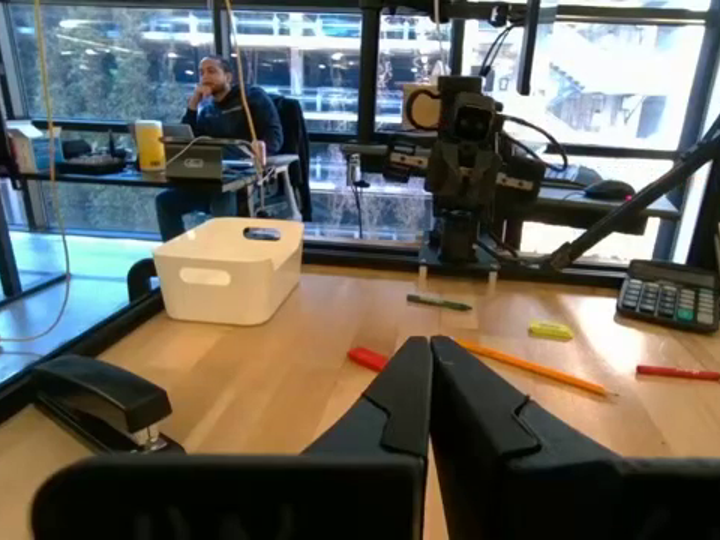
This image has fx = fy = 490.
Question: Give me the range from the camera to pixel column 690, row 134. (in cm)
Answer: Around 314.9 cm.

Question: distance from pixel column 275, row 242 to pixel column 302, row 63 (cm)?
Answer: Approximately 293.6 cm.

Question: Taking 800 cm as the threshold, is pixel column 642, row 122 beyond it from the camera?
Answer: No

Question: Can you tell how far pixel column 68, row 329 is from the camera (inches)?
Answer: 95.7 in.

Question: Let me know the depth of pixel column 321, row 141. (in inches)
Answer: Pixel column 321, row 141 sits about 132.4 in away.

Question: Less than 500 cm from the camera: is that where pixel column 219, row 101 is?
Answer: Yes

